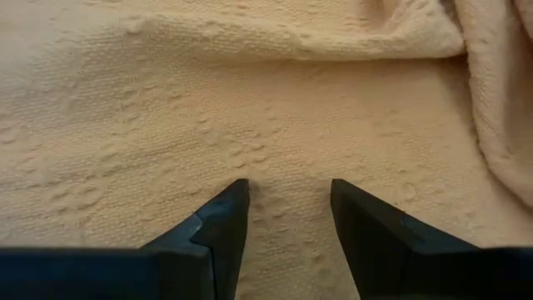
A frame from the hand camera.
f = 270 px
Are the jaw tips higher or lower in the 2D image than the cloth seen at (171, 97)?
Lower
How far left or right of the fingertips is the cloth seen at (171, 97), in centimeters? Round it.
Left by 5 cm
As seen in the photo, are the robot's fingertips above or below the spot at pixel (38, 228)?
Above
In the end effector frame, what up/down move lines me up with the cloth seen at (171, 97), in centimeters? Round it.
Up by 4 cm
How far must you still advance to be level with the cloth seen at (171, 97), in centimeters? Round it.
2 cm
